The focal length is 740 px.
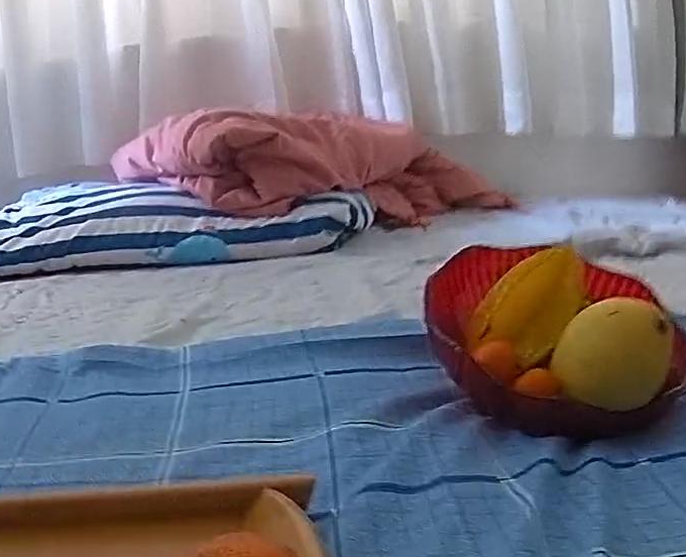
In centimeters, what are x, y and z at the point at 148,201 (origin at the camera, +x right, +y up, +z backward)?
(-31.5, 13.2, -121.2)

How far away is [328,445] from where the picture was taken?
483 mm

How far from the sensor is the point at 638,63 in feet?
5.712

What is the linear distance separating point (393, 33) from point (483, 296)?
1.197 metres

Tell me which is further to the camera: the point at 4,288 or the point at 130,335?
the point at 4,288

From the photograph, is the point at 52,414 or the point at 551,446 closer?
the point at 551,446

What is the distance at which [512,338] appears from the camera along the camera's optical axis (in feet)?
1.796

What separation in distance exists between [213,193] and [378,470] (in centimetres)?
82.9

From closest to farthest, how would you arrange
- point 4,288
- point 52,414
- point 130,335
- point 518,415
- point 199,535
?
point 199,535
point 518,415
point 52,414
point 130,335
point 4,288

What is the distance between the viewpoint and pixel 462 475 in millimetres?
427

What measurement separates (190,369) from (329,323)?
21.2 cm

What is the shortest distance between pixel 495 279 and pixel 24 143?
134.9 cm

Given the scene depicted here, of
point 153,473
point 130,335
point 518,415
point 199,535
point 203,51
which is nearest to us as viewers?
point 199,535

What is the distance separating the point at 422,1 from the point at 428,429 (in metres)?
1.406

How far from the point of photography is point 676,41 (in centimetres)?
174.2

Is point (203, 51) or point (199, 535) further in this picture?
point (203, 51)

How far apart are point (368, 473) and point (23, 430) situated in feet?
0.868

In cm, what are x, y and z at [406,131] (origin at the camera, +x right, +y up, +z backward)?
(13.3, 30.2, -152.7)

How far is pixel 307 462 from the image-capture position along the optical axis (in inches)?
18.26

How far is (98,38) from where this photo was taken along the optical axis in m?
1.611

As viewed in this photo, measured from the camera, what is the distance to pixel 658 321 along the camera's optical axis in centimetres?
47.7

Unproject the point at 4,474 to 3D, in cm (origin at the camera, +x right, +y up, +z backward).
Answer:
(-22.3, -12.7, -45.1)

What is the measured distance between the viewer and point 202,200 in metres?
1.208
